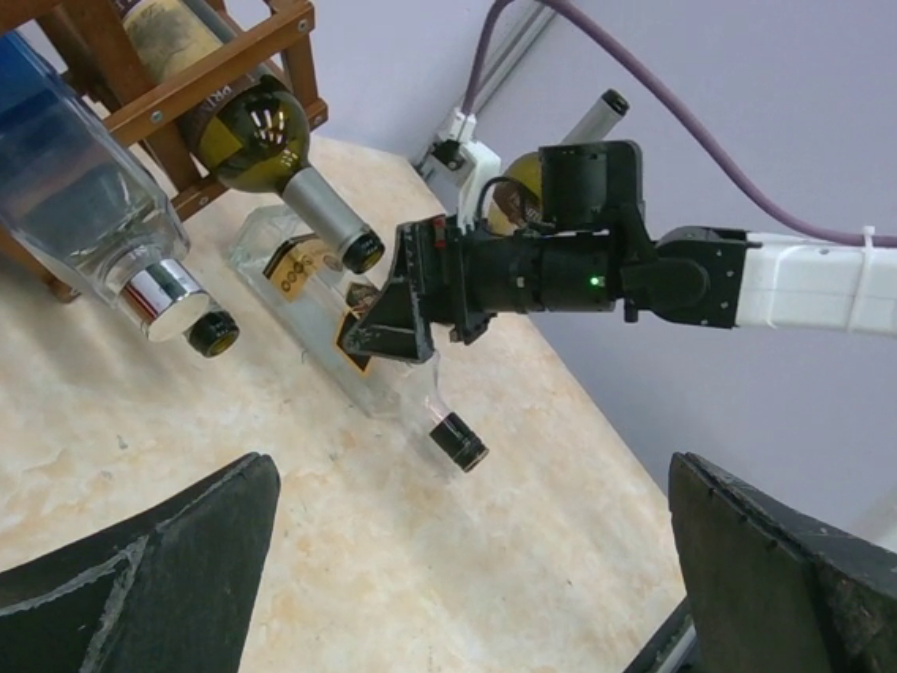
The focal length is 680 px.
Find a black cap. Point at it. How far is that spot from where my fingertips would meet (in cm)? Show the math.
Where the fingertips would meet: pixel (469, 467), depth ≈ 14.9 cm
Black cap: pixel (455, 438), depth ≈ 57.0 cm
Ahead = object depth − fingertip depth = 57.0 − 14.9 = 42.1 cm
Right of the fingertips ≈ -1.1 cm
Down from the fingertips ≈ 3.0 cm
Straight-line distance = √(ahead² + right² + down²) = √(42.1² + (-1.1)² + 3.0²) = 42.2 cm
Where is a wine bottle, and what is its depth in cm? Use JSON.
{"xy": [515, 204], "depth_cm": 67.3}
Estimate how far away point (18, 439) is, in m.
0.375
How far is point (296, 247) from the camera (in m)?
0.561
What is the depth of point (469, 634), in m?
0.498
